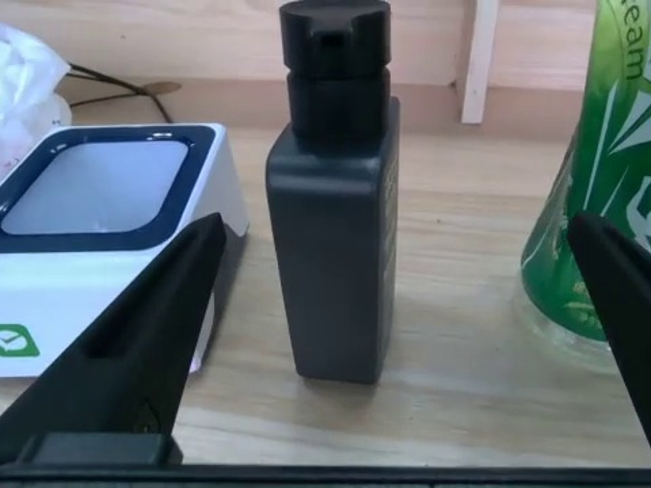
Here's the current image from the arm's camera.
> distance camera the dark bottle located at (332, 232)
(A) 138 millimeters (B) 70 millimeters (C) 271 millimeters
A
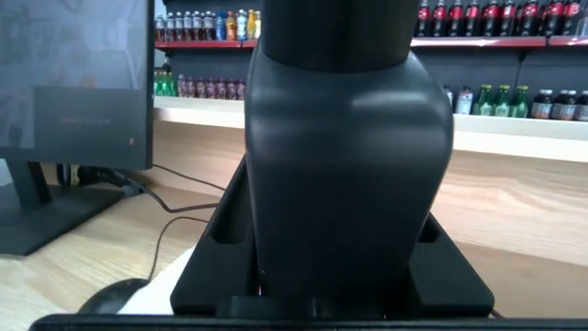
> distance camera the bottle located at (349, 157)
(A) 100 millimeters (B) 27 millimeters (C) 191 millimeters (D) 52 millimeters
D
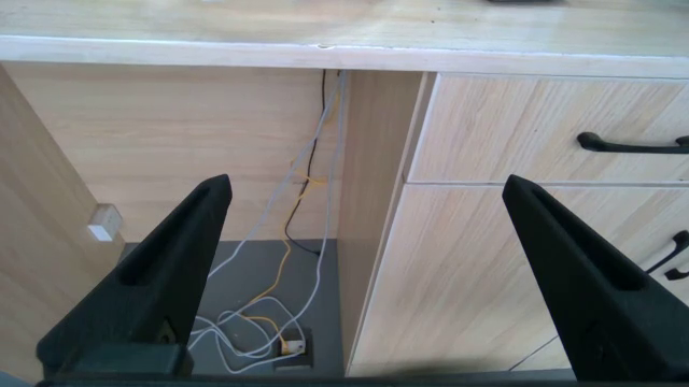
> distance camera the cabinet located at (506, 129)
(A) 320 millimeters (B) 175 millimeters
A
